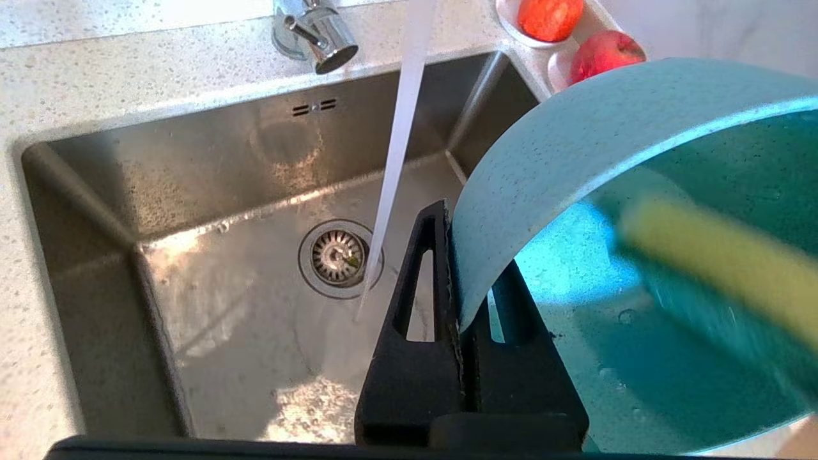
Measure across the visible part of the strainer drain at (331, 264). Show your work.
Physical size ≈ 10.5 cm
Endpoints: (326, 295), (340, 219)
Apparent size = √((340 - 326)² + (295 - 219)²) = 77 px
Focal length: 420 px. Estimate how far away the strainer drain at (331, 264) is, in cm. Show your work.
Distance = focal length × physical size / apparent size = 420 × 10.5 / 77 = 57.3 cm
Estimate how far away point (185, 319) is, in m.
0.473
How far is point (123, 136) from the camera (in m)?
0.355
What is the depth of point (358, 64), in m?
0.427
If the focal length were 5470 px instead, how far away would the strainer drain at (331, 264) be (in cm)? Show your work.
Distance = focal length × physical size / apparent size = 5470 × 10.5 / 77 = 745.9 cm
